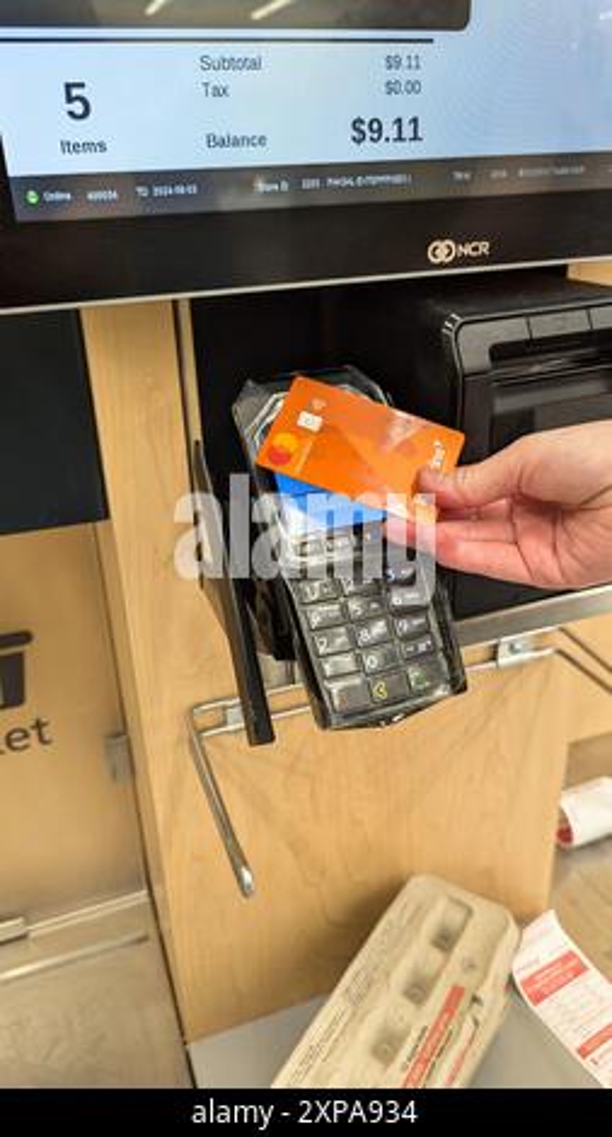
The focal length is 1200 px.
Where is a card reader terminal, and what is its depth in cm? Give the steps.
Location: (347, 586)
Endpoints: (255, 383), (405, 717)
Apparent size = √((405 − 255)² + (717 − 383)²) = 366 px
Real size ≈ 16.2 cm
Distance from the camera = focal length × real size / apparent size = 1200 × 16.2 / 366 = 53.1 cm
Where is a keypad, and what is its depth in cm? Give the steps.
Location: (373, 637)
Endpoints: (327, 547), (410, 702)
Apparent size = √((410 − 327)² + (702 − 547)²) = 176 px
Real size ≈ 7.7 cm
Distance from the camera = focal length × real size / apparent size = 1200 × 7.7 / 176 = 52.5 cm
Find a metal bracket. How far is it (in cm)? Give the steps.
Location: (206, 772)
Endpoints: (235, 697), (245, 898)
Apparent size = √((245 − 235)² + (898 − 697)²) = 201 px
Real size ≈ 11.3 cm
Distance from the camera = focal length × real size / apparent size = 1200 × 11.3 / 201 = 67.5 cm
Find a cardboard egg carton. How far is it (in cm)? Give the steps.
Location: (414, 997)
Endpoints: (327, 1087), (499, 905)
Apparent size = √((499 − 327)² + (1087 − 905)²) = 250 px
Real size ≈ 14.7 cm
Distance from the camera = focal length × real size / apparent size = 1200 × 14.7 / 250 = 70.6 cm
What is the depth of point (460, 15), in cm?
49.9
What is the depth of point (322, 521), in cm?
52.9
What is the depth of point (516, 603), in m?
0.617
